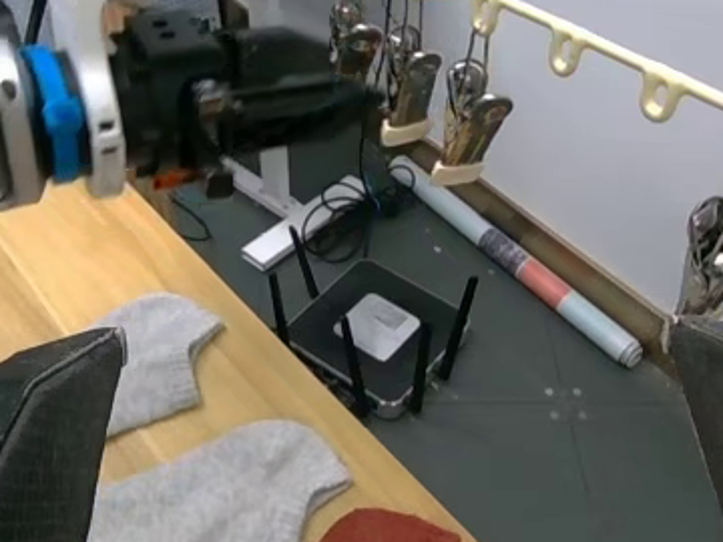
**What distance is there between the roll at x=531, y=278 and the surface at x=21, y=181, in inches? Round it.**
49 in

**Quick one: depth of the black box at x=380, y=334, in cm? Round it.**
127 cm

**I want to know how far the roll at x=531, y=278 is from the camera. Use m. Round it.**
1.44 m

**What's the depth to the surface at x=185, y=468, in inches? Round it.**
16 in

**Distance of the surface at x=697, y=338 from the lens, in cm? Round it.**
10 cm

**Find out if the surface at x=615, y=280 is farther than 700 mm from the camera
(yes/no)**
yes

